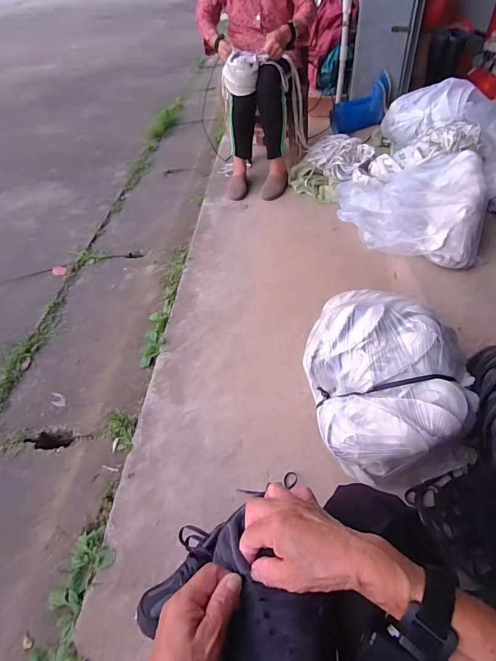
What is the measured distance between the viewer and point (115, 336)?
3.884ft

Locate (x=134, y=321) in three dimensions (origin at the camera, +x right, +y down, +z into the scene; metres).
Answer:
(-0.363, -0.031, 1.219)

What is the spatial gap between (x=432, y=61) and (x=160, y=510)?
2.275 meters

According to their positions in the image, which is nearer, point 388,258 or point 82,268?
point 388,258

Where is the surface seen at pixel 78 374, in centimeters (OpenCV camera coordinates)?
(-48.3, 12.7, 110.3)

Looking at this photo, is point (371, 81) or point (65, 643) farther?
point (371, 81)

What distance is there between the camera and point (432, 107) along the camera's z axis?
1.402 metres

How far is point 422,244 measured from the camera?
1.088 metres

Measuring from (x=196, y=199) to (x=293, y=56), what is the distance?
709mm

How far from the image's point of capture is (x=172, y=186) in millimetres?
1914

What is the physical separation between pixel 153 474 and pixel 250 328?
0.466 meters

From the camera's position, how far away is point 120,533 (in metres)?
0.764

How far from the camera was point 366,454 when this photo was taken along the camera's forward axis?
67.6 centimetres

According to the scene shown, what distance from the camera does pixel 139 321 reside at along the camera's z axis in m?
1.216

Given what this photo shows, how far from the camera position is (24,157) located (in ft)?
7.328

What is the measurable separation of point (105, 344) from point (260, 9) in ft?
4.680

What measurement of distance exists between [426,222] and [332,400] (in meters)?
0.740

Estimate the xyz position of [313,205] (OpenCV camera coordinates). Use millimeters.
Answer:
(276, -521, 1501)

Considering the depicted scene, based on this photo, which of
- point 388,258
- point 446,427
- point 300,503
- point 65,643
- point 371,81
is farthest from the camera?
point 371,81

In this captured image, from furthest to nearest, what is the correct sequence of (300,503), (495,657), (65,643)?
(65,643)
(300,503)
(495,657)

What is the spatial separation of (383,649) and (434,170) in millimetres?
1348

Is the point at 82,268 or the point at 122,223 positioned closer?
the point at 82,268

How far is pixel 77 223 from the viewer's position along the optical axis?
5.423ft
